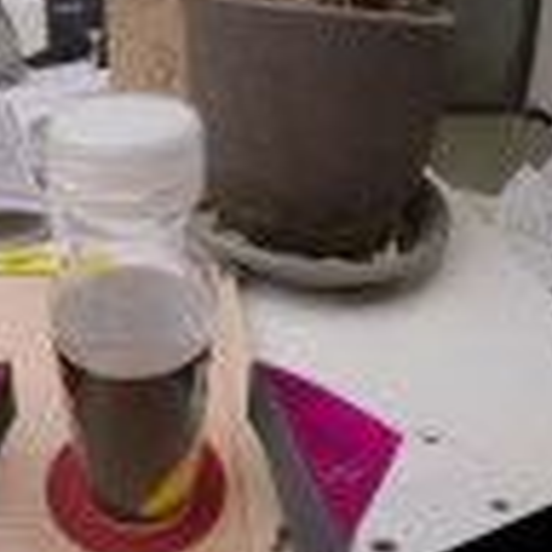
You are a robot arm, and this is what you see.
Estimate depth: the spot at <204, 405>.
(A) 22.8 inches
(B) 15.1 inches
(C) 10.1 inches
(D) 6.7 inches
(D) 6.7 inches
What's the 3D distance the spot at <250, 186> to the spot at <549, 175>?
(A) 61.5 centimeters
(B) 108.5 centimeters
(B) 108.5 centimeters
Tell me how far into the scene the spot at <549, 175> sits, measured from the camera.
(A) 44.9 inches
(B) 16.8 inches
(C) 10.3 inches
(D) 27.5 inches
(A) 44.9 inches
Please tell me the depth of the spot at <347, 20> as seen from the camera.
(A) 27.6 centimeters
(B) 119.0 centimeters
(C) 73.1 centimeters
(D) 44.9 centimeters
(A) 27.6 centimeters
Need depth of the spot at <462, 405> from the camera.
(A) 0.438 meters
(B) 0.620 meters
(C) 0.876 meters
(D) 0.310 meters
(D) 0.310 meters
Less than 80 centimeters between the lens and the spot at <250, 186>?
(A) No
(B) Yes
(B) Yes
